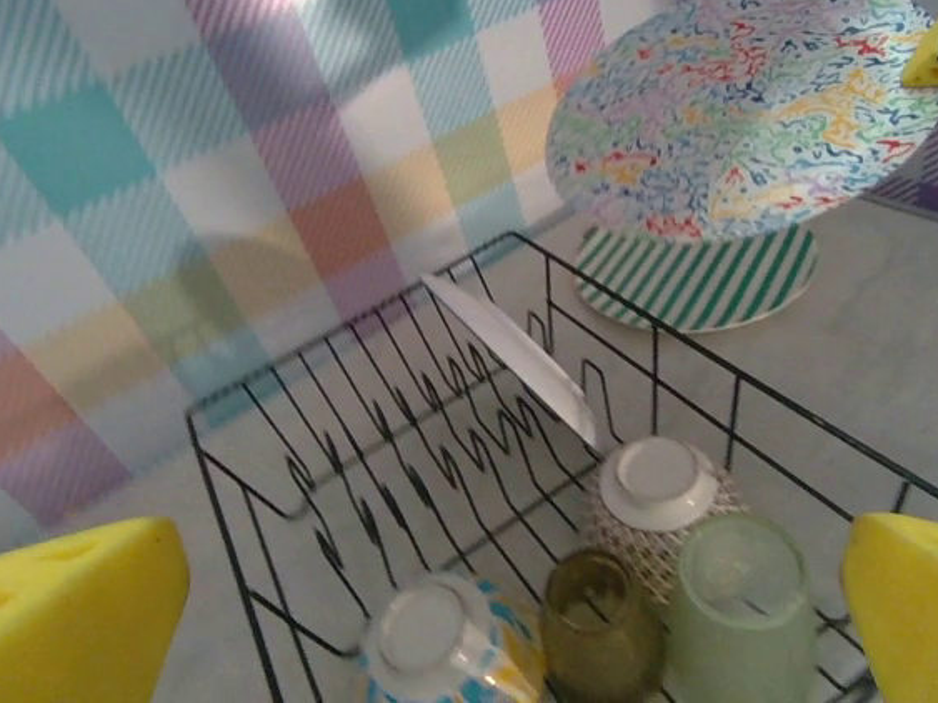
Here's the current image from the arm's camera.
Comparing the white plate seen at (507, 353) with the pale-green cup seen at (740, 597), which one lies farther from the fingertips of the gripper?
white plate

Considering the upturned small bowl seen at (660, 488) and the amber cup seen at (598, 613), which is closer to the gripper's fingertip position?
amber cup

